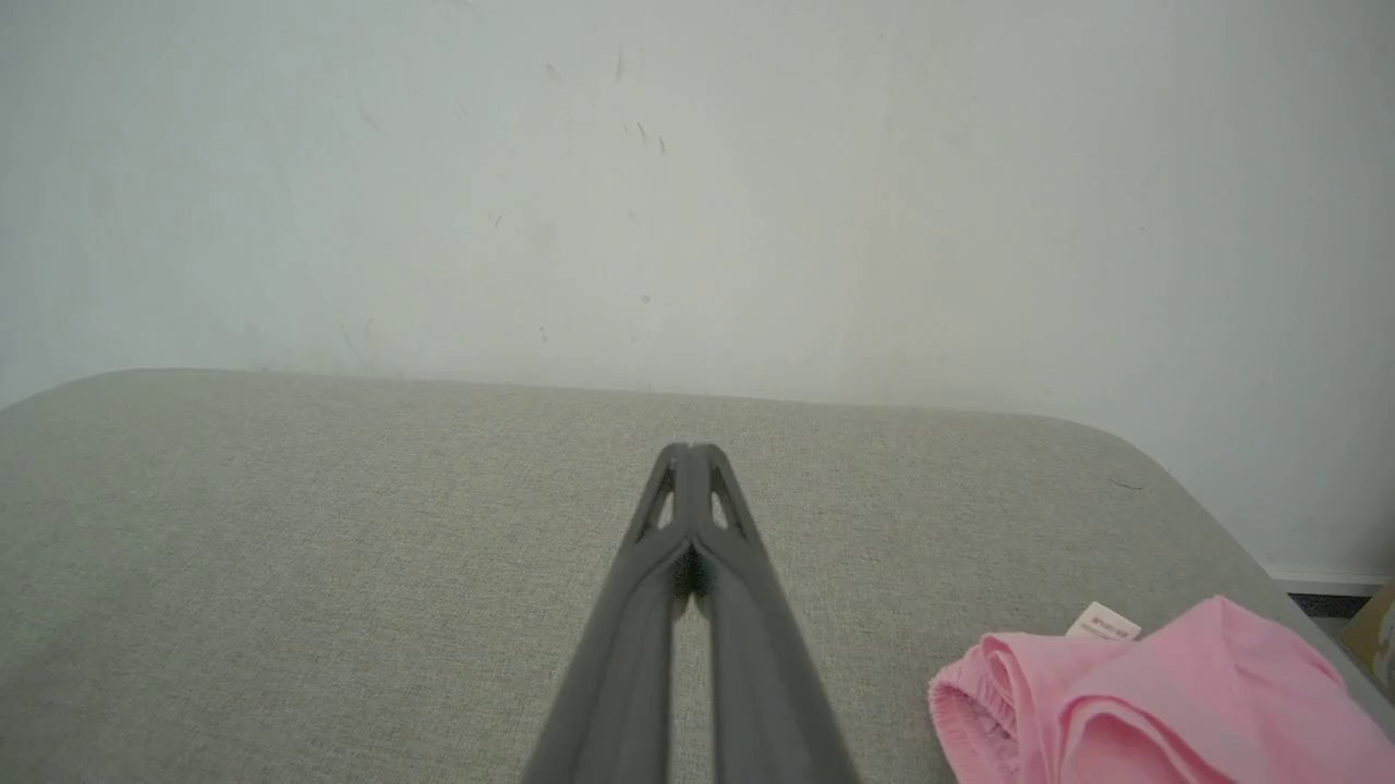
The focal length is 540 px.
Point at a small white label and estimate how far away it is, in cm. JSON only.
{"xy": [1102, 622], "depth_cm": 22.7}
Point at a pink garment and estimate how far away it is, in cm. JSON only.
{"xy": [1208, 703], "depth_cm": 17.6}
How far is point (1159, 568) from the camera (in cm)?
29.7
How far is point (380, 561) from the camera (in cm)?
28.4
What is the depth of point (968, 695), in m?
0.222
